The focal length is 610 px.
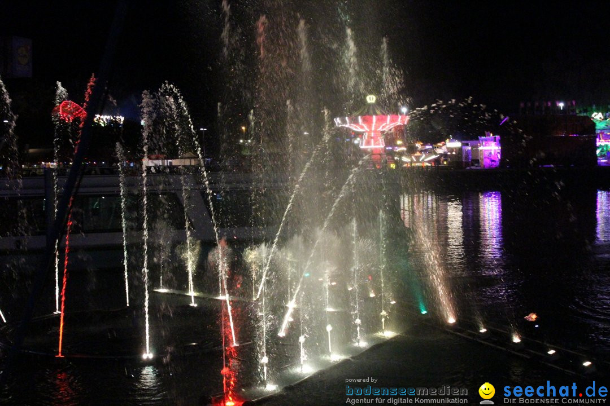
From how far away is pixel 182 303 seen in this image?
10.5 m

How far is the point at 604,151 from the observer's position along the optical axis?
62.5 m

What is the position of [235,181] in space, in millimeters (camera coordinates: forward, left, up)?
(15844, 1790, 548)

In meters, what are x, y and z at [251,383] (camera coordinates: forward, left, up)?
(6.36, 0.55, -1.87)

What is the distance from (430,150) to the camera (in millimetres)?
69000

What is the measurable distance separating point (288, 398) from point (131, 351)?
8.70ft

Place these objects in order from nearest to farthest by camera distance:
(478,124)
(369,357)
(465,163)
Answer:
(369,357) < (465,163) < (478,124)

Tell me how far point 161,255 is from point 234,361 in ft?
28.5

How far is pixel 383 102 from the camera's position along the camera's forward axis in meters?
38.7

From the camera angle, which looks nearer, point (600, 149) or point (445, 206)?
point (445, 206)

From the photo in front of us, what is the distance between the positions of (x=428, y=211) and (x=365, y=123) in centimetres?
822

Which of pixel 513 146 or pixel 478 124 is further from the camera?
pixel 478 124

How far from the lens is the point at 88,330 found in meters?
8.66

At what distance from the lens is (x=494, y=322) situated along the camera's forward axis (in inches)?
331

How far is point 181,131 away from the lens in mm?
39438

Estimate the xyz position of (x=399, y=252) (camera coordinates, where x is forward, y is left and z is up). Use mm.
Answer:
(15570, -2406, -1257)

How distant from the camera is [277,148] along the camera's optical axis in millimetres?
36844

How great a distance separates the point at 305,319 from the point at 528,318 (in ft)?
10.0

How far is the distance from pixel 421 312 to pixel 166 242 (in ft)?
26.4

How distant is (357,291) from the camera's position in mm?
10203

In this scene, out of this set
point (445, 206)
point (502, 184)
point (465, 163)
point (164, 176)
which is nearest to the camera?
point (164, 176)

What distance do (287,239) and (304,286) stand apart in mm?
4653

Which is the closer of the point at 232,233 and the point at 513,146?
the point at 232,233
